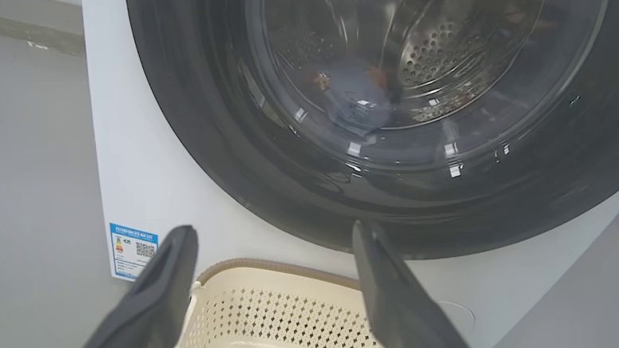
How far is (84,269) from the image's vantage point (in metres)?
0.57

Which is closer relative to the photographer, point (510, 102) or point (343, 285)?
point (510, 102)

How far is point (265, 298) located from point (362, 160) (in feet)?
0.80

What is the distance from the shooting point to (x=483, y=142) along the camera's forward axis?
384 mm

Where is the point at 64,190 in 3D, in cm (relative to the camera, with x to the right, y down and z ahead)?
(-44.9, 3.1, 68.2)

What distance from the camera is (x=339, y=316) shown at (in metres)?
0.52

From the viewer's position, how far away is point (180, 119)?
0.36m

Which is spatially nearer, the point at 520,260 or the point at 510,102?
the point at 510,102

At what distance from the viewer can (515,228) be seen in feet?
1.27

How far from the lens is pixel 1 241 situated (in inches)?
22.32

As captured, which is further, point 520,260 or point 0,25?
point 0,25

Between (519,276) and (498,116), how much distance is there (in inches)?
8.89

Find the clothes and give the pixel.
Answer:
[363,97]

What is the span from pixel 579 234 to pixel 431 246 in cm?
17.8

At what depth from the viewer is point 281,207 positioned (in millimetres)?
403

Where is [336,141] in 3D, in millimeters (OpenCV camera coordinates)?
(27, -32, 393)

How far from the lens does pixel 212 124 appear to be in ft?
1.20

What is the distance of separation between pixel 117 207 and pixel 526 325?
0.69 metres
